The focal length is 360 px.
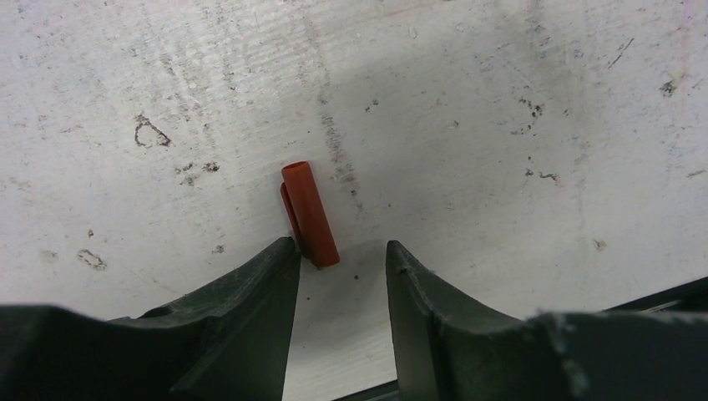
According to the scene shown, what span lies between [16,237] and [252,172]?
98 mm

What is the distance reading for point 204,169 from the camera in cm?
13.9

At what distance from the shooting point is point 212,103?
5.19 inches

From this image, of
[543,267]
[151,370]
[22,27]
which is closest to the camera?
[151,370]

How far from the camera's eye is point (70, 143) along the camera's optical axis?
132 mm

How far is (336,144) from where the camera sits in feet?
0.460

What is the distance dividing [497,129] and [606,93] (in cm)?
4.6

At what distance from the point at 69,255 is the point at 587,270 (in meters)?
0.227

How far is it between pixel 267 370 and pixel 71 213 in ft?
0.348

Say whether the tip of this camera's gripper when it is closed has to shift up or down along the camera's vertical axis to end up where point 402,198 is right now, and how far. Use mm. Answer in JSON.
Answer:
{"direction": "up", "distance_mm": 20}

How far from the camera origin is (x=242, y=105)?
133mm

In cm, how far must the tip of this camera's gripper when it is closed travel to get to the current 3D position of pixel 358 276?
1.9

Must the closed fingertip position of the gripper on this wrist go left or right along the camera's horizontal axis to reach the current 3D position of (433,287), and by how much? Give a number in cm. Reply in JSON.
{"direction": "right", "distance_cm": 2.6}

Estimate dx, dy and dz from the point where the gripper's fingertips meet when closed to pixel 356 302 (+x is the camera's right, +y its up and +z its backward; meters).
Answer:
(0.007, -0.027, -0.014)

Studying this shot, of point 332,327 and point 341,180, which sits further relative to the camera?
point 332,327

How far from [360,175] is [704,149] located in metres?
0.148

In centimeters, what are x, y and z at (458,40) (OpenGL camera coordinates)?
(3.9, 6.0, -13.2)

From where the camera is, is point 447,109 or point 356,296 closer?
point 447,109

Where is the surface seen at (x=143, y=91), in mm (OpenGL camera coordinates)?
(-75, 41, -129)

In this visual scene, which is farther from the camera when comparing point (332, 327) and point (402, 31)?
point (332, 327)

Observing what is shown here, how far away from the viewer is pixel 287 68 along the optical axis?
13.0 cm

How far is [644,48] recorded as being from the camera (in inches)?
5.43

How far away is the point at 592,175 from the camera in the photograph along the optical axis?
0.502 ft

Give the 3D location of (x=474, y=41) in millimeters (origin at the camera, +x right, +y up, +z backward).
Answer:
(45, 60, -132)

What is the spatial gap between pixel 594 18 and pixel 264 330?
15.7cm

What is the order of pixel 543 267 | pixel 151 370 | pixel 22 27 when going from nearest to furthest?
pixel 151 370
pixel 22 27
pixel 543 267

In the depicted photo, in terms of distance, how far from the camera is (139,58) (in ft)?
0.411
